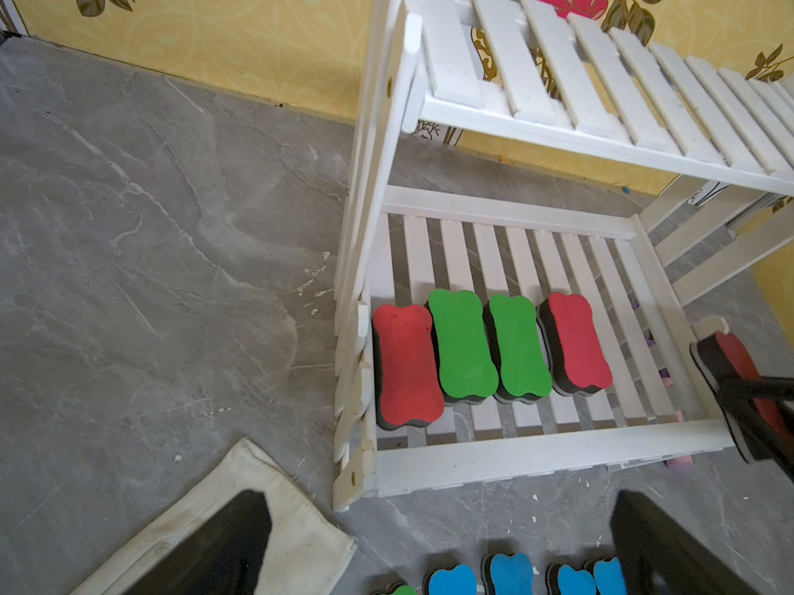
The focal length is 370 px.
> Could you work out how far sideways the hand needs to shift to line up with the red eraser @ column 405, row 372, in centimetres? Answer in JSON. Use signs: + is left.
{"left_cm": 1.7}
> How much distance separates the camera from the red eraser @ column 405, row 372, in centimetres? Answer in JSON.
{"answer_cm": 21.3}
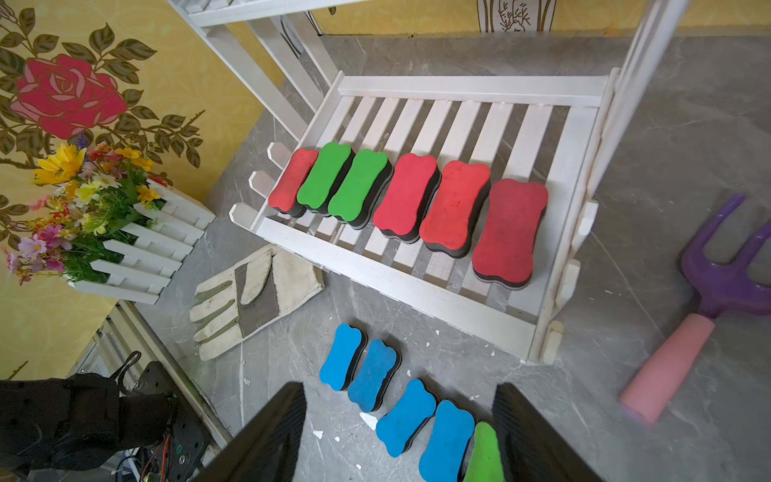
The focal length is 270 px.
> Could you work out how far sideways the hand needs to shift to line up with the pink handle @ column 654, row 385, in centimetres? Answer in JSON. Use signs: + is left.
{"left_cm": -22.0}
> How much distance separates the camera from the purple garden fork @ column 705, row 275, in centimetres? Answer in JSON.
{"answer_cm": 25.2}
